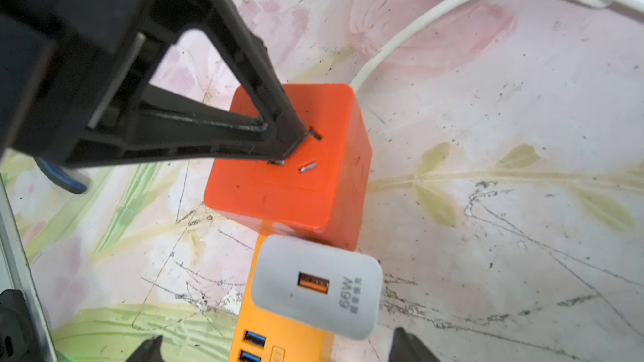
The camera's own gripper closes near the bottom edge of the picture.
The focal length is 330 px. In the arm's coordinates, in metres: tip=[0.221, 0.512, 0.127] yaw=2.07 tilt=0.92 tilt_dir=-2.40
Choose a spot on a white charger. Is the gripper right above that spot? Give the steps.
White charger: pixel (319, 285)
Spot straight below the gripper: (323, 344)
Error right in the picture ≈ 0.008 m
Error up in the picture ≈ 0.021 m
Picture right, in the arm's axes = (cos(yaw), sin(yaw)) = (cos(2.07), sin(2.07)) = (-0.479, 0.878)
Picture up, in the arm's axes = (-sin(yaw), cos(yaw)) = (-0.878, -0.479)
Move = error right × picture right + error up × picture up = 0.008 × (-0.479, 0.878) + 0.021 × (-0.878, -0.479) = (-0.022, -0.003) m
New position = tip + move = (0.221, 0.512) + (-0.022, -0.003) = (0.199, 0.509) m
Distance to move = √((-0.022)² + (-0.003)²) = 0.022 m
Lined up (within 0.02 m)? 0.022 ≥ 0.02, so no
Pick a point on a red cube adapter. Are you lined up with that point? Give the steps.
Red cube adapter: pixel (291, 182)
Spot straight below the gripper: (323, 344)
Error right in the picture ≈ -0.002 m
Error up in the picture ≈ 0.061 m
Picture right, in the arm's axes = (cos(yaw), sin(yaw)) = (cos(2.07), sin(2.07)) = (-0.479, 0.878)
Picture up, in the arm's axes = (-sin(yaw), cos(yaw)) = (-0.878, -0.479)
Move = error right × picture right + error up × picture up = -0.002 × (-0.479, 0.878) + 0.061 × (-0.878, -0.479) = (-0.053, -0.031) m
New position = tip + move = (0.221, 0.512) + (-0.053, -0.031) = (0.168, 0.481) m
Distance to move = √((-0.053)² + (-0.031)²) = 0.061 m
Lined up (within 0.02 m)? 0.061 ≥ 0.02, so no
